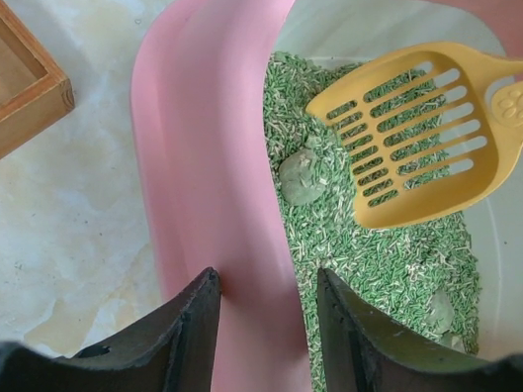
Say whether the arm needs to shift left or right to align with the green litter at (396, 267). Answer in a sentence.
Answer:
Relative to the end effector, the green litter at (396, 267) falls on the right.
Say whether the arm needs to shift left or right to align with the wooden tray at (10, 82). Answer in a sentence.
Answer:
Relative to the end effector, the wooden tray at (10, 82) falls on the left.
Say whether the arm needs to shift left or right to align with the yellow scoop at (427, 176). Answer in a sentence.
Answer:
Relative to the end effector, the yellow scoop at (427, 176) falls on the right.
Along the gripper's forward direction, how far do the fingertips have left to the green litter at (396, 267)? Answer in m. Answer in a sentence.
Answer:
Projected onto the approach axis, the distance from the fingertips to the green litter at (396, 267) comes to 0.087 meters.
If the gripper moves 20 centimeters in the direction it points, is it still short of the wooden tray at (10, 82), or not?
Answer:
No.
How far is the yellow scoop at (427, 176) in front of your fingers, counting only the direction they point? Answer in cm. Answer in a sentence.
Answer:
Moving straight along its axis, the tool tip reaches the level of the yellow scoop at (427, 176) after 10.2 centimeters.
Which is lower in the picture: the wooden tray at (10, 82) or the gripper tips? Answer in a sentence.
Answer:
The gripper tips are lower in the picture.
